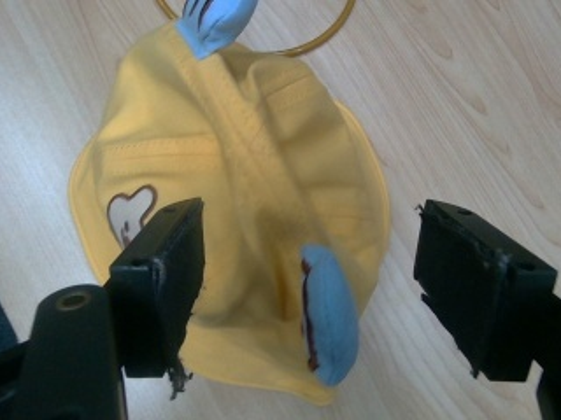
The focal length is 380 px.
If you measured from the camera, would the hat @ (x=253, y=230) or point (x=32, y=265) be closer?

the hat @ (x=253, y=230)

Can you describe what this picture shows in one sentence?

A yellow cloth item that looks like a hat, with two padded blue pieces on it, lies on a light wood-grain surface below a pair of black gripper fingers.

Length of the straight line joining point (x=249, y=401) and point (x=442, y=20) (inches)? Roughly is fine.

around 12 inches

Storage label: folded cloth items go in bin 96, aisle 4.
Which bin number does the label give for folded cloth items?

The label says bin 96.

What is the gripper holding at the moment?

Nothing, its jaws are open.

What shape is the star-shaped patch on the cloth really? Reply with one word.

Heart

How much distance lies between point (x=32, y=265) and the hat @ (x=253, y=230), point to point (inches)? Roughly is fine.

around 7 inches

